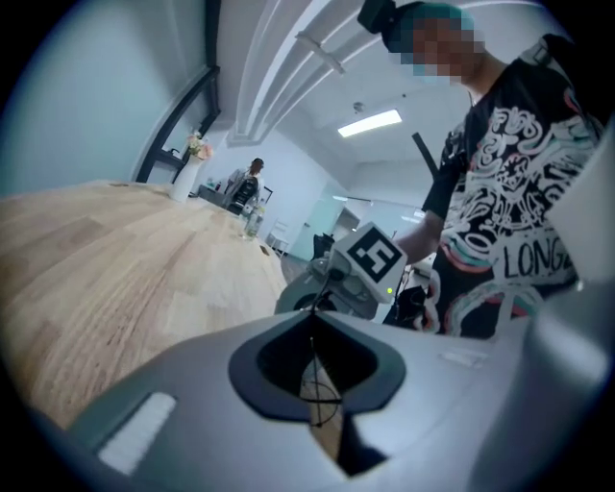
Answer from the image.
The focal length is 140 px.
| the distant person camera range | 6.4 feet |
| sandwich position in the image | can't see any sandwich |
